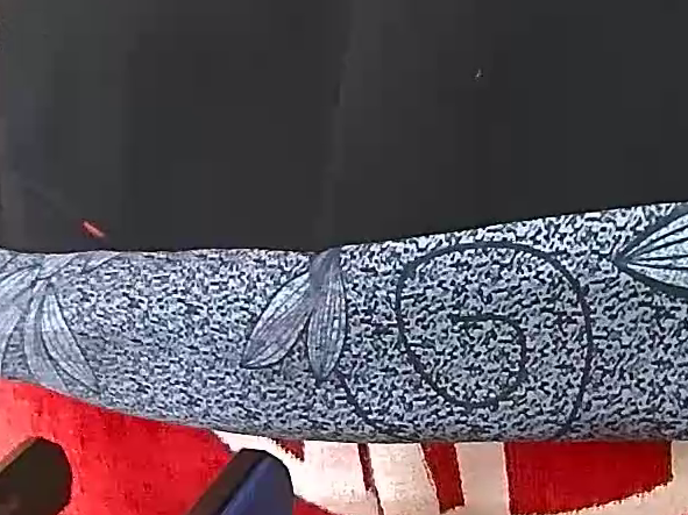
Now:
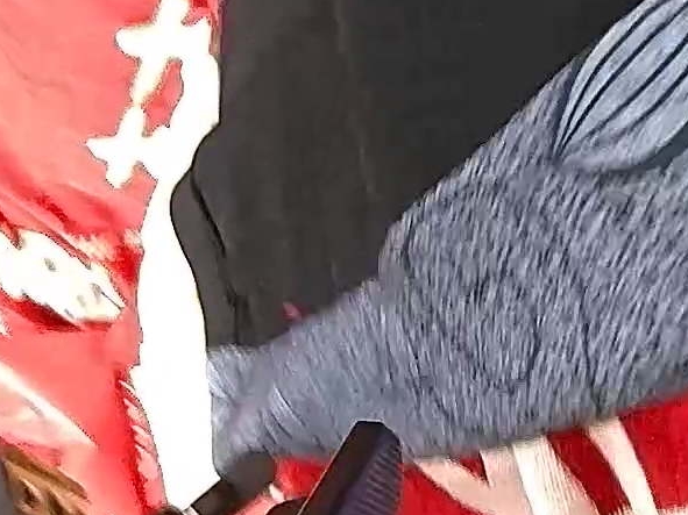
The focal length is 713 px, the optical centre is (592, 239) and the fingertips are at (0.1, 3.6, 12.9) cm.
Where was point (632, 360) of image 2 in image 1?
[624, 415]
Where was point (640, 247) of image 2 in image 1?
[664, 342]
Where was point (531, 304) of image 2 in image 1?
[526, 349]
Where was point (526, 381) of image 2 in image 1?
[492, 406]
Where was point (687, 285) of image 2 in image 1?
out of view
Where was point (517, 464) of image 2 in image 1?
[368, 455]
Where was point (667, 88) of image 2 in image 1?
out of view
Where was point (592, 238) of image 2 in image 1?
[621, 323]
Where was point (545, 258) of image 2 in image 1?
[563, 321]
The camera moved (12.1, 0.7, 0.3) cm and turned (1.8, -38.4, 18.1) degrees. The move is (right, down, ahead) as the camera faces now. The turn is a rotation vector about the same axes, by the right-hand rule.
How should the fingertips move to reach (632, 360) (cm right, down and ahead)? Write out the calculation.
Same point in image 1: (624, 415)
Lens distortion: small
With the camera's turn undone = (624, 415) rotated by (-1.8, 38.4, -18.1) degrees = (1296, 385)
Parallax in x = 1296 - 632 = 664 px
Pixels from centre = 1296 - 592 = 704 px
Depth = (focal length * move right - pixels from centre * move ahead) / parallax = (713 * 12.1 - 704 * 0.3) / 664 = (8627.3 - 211.2) / 664 = 8416.1 / 664 = 12.7 cm
Right of the camera = (x - centre x) * depth / focal length = (632 - 592) * 12.7 / 713 = 0.7 cm
Down from the camera = (y - centre y) * depth / focal length = (360 - 239) * 12.7 / 713 = 2.2 cm
From the fingertips = (right, down, depth) - fingertips = (0.7, 2.2, 12.7) - (0.1, 3.6, 12.9) = (0.6, -1.4, -0.2) cm
Would closing now pinch that exact spot? maybe
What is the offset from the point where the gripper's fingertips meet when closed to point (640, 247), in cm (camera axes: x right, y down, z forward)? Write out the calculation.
Same point in image 1: (664, 342)
Lens distortion: small
With the camera's turn undone = (664, 342) rotated by (-1.8, 38.4, -18.1) degrees = (1330, 274)
Parallax in x = 1330 - 640 = 690 px
Pixels from centre = 1330 - 592 = 738 px
Depth = (focal length * move right - pixels from centre * move ahead) / parallax = (713 * 12.1 - 738 * 0.3) / 690 = (8627.3 - 221.4) / 690 = 8405.9 / 690 = 12.2 cm
Right of the camera = (x - centre x) * depth / focal length = (640 - 592) * 12.2 / 713 = 0.8 cm
Down from the camera = (y - centre y) * depth / focal length = (247 - 239) * 12.2 / 713 = 0.1 cm
From the fingertips = (right, down, depth) - fingertips = (0.8, 0.1, 12.2) - (0.1, 3.6, 12.9) = (0.7, -3.5, -0.7) cm
Would closing now pinch that exact spot? no
